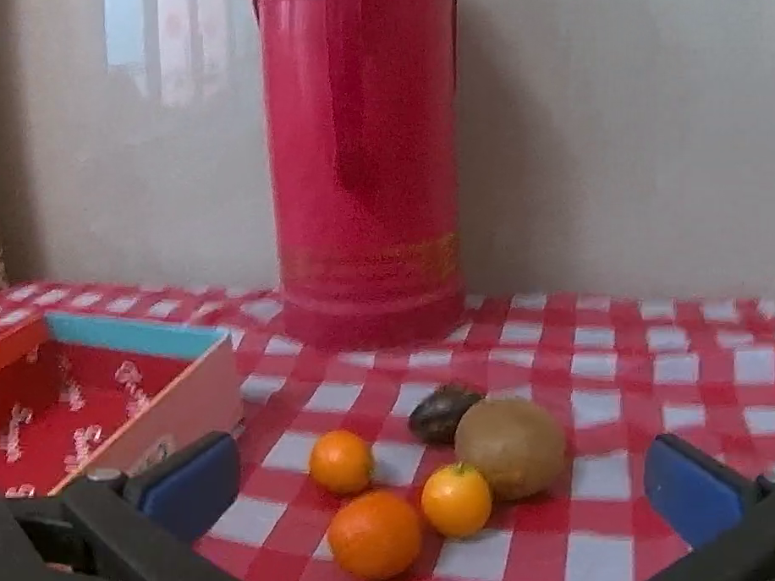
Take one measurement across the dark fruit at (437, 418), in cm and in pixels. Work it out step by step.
True size ≈ 3.7 cm
Opposite edges: (422, 440), (461, 385)
Apparent size = √((461 - 422)² + (440 - 385)²) = 67 px
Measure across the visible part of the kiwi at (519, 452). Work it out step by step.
True size ≈ 5.6 cm
Opposite edges: (472, 405), (552, 484)
Apparent size = √((552 - 472)² + (484 - 405)²) = 112 px
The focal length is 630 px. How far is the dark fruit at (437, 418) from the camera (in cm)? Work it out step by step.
Depth = focal length × true size / apparent size = 630 × 3.7 / 67 = 34.8 cm
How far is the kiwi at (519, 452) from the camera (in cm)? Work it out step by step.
Depth = focal length × true size / apparent size = 630 × 5.6 / 112 = 31.5 cm
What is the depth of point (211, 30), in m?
0.560
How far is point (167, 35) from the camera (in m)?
0.570
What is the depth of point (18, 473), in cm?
30.0
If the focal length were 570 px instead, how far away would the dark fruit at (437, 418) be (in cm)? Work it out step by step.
Depth = focal length × true size / apparent size = 570 × 3.7 / 67 = 31.5 cm
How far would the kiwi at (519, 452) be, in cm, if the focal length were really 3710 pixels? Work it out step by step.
Depth = focal length × true size / apparent size = 3710 × 5.6 / 112 = 185.5 cm
